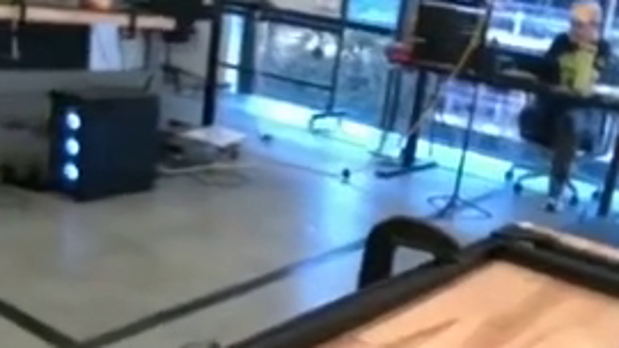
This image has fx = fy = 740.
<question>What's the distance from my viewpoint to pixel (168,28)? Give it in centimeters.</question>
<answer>The depth is 393 centimeters.</answer>
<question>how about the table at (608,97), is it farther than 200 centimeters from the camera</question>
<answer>yes</answer>
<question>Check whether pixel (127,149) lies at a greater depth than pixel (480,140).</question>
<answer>no</answer>
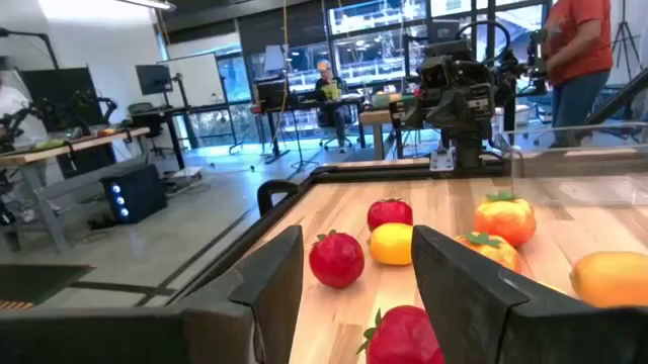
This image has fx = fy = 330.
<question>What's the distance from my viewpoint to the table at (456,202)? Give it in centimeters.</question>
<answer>The depth is 61 centimeters.</answer>
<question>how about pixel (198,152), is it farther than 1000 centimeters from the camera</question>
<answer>no</answer>
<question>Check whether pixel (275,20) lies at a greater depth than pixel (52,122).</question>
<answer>yes</answer>
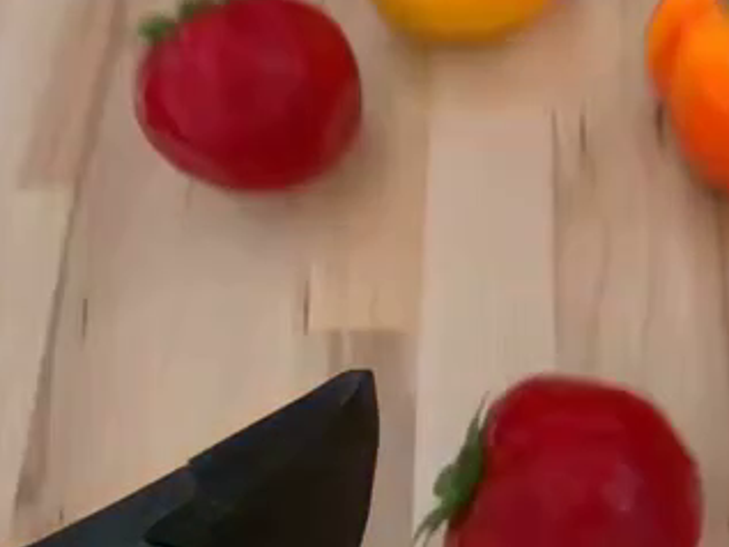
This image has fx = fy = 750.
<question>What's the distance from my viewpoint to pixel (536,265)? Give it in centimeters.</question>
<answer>The depth is 24 centimeters.</answer>
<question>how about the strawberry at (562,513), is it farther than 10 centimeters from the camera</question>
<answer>yes</answer>
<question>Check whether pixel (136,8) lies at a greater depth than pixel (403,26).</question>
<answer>yes</answer>
